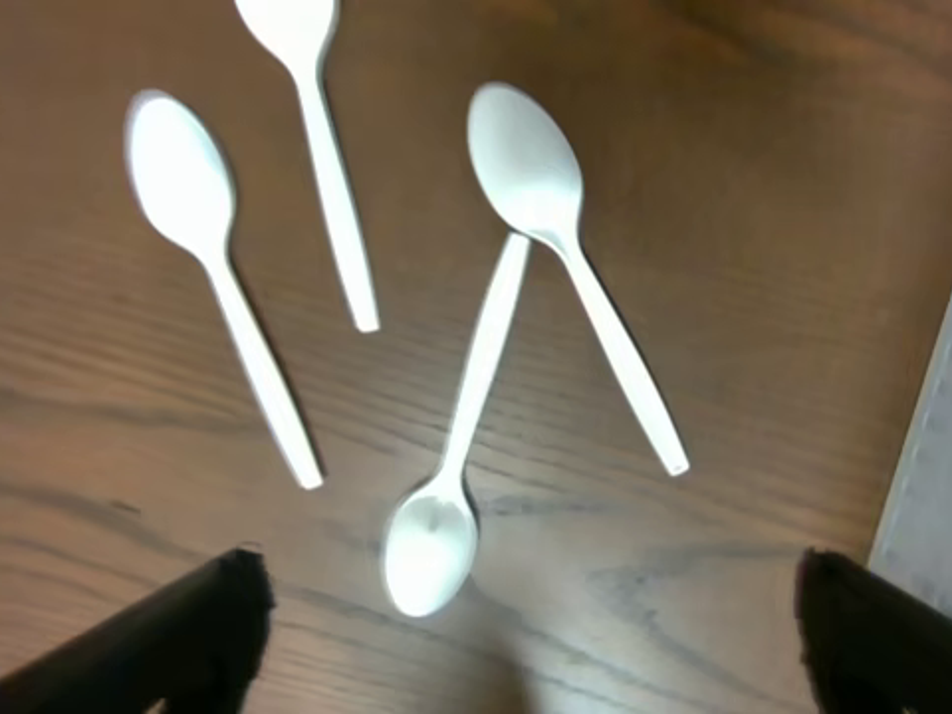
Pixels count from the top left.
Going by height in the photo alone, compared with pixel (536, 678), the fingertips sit higher.
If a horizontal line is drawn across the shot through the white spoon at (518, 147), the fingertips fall below it.
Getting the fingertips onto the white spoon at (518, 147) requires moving 0.1 inches to the left, 1.4 inches up and 7.3 inches forward.
